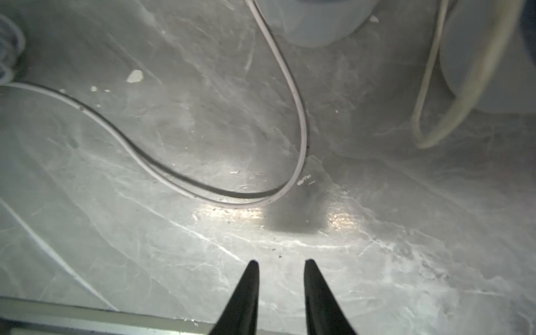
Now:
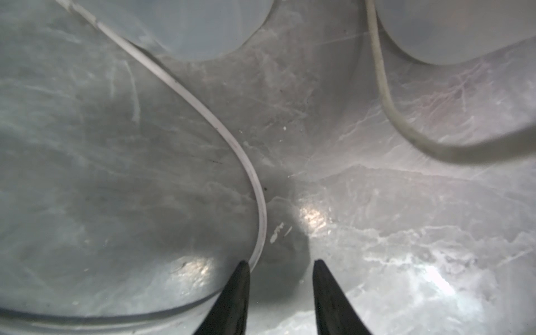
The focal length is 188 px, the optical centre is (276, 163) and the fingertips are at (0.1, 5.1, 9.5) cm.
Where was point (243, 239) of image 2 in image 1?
[280, 173]
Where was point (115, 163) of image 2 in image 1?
[225, 91]
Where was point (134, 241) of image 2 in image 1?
[217, 143]
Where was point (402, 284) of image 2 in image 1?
[379, 262]
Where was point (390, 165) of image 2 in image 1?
[405, 170]
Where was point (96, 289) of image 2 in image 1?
[187, 162]
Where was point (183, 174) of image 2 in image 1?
[260, 115]
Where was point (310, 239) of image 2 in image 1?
[324, 195]
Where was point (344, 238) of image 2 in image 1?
[347, 206]
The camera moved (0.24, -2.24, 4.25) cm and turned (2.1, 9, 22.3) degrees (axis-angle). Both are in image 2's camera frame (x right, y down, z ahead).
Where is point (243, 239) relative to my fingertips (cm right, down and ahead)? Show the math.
Match in image 1: (280, 173)
Lens distortion: small, but non-square pixels can throw off triangulation
Depth by eye ≈ 9.9 cm
Right of the camera ≈ -1.8 cm
Down from the camera ≈ 3.8 cm
Offset = (right, down, depth) - fingertips = (-1.8, 3.8, 9.9) - (0.1, 5.1, 9.5) = (-1.9, -1.3, 0.4) cm
If I closed now, would that point be between the fingertips? maybe
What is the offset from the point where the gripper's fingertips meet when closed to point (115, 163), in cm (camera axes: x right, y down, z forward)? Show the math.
Match in image 1: (225, 91)
Lens distortion: small
Corrected for the turn = (225, 91) rotated by (-2.1, -9, -22.3) degrees = (169, 126)
Parallax in x = 169 - 115 = 54 px
Pixels from centre = 169 - 276 = -107 px
Depth = (focal length × move right - pixels from centre × move ahead) / parallax = (188 × 0.24 - (-107) × 4.25) / 54 = (45.12 - (-454.75)) / 54 = 499.87 / 54 = 9.3 cm
Right of the camera = (x - centre x) × depth / focal length = (115 - 276) × 9.3 / 188 = -8.0 cm
Down from the camera = (y - centre y) × depth / focal length = (163 - 163) × 9.3 / 188 = 0.0 cm
Offset = (right, down, depth) - fingertips = (-8.0, 0.0, 9.3) - (0.1, 5.1, 9.5) = (-8.1, -5.1, -0.2) cm
If I closed now, would that point be between the fingertips? no
